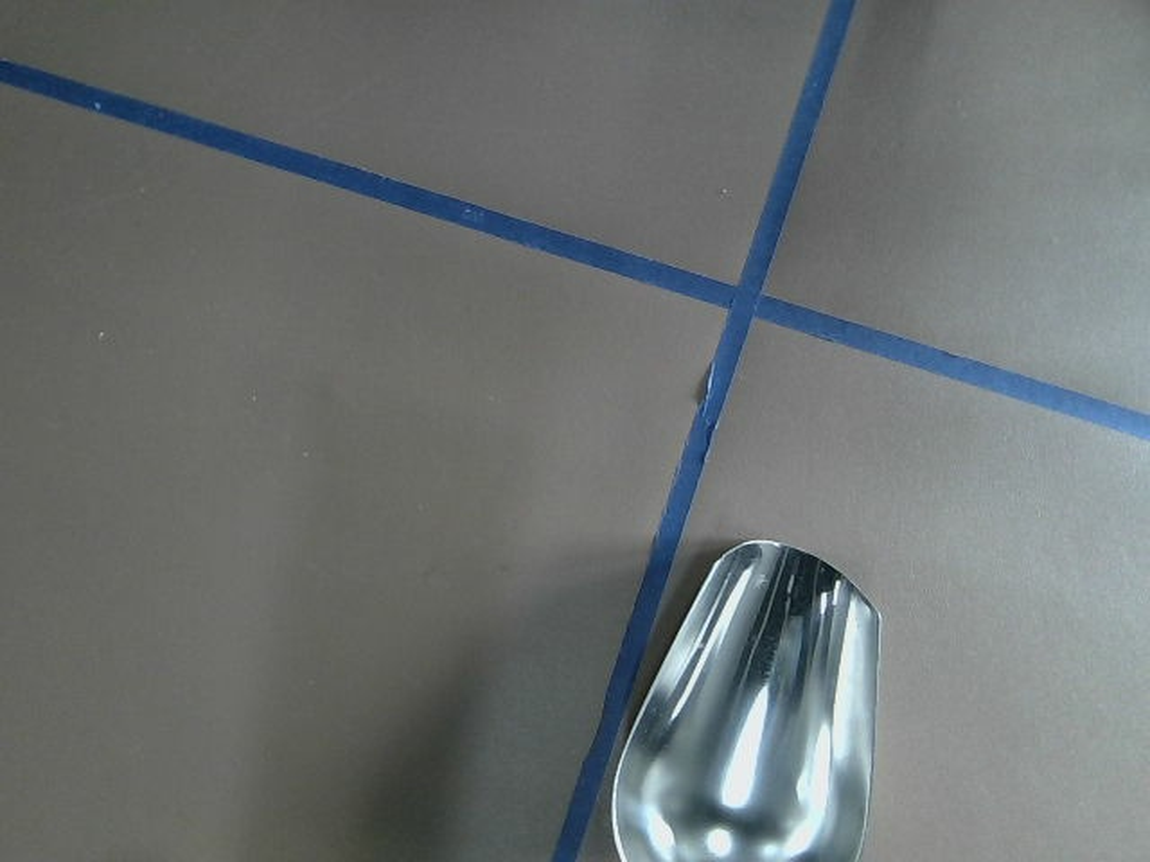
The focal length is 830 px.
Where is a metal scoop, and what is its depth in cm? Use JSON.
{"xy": [748, 753], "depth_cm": 33.3}
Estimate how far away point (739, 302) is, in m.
0.35
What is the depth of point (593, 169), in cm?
34.8
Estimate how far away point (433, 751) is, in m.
0.36
